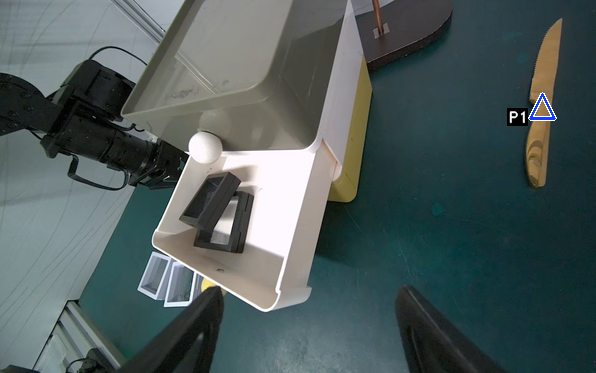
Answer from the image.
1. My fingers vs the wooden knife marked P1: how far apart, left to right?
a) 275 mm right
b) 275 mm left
a) 275 mm right
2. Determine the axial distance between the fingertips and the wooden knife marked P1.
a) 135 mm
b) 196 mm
b) 196 mm
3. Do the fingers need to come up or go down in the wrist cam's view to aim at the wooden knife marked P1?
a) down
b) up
b) up
